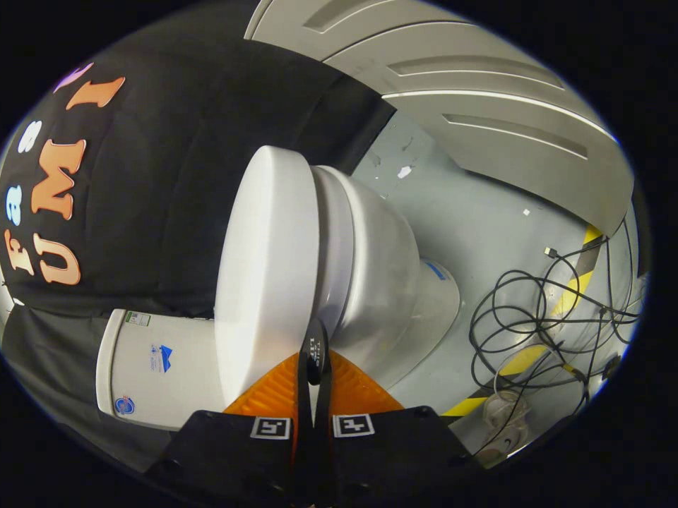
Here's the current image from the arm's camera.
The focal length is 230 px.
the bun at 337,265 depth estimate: Bun not visible
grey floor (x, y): 475,219
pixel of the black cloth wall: 171,176
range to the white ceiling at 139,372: No white ceiling in this image
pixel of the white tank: 157,366
